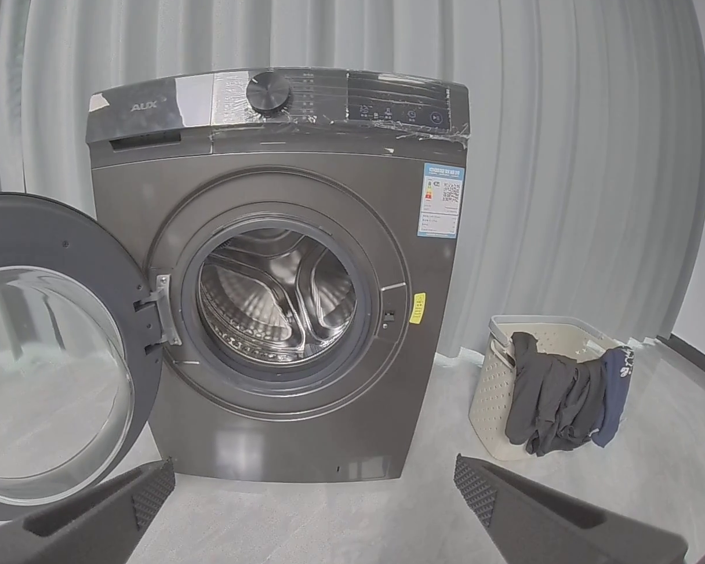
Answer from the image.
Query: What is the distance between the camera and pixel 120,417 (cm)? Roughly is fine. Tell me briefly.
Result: Pixel 120,417 sits 31 centimeters from the camera.
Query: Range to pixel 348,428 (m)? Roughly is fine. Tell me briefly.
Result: From where the picture was taken, pixel 348,428 is about 0.57 meters away.
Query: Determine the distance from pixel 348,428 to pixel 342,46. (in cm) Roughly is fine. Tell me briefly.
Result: The real-world distance between pixel 348,428 and pixel 342,46 is approximately 108 centimeters.
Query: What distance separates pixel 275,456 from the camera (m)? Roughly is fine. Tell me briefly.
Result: The range from the camera to pixel 275,456 is 0.58 meters.
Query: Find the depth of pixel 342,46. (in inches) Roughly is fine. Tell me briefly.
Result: Pixel 342,46 lies at roughly 33 inches from the camera.
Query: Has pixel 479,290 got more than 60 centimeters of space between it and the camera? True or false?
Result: True.
